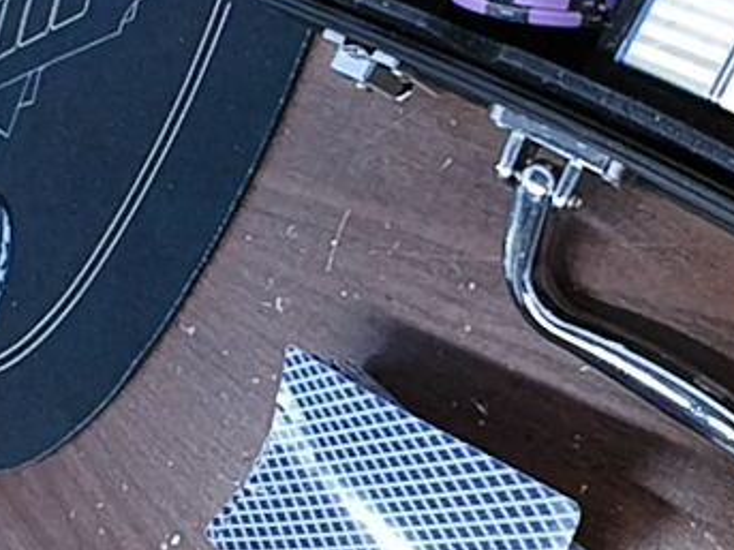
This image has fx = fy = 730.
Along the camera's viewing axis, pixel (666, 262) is 6.0 inches out.
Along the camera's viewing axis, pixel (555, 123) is 5.4 inches out.
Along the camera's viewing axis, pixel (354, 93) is 8.3 inches out.
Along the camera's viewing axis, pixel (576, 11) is 5.5 inches out.
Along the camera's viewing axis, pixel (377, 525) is 6.2 inches out.
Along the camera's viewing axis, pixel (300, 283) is 8.4 inches out.
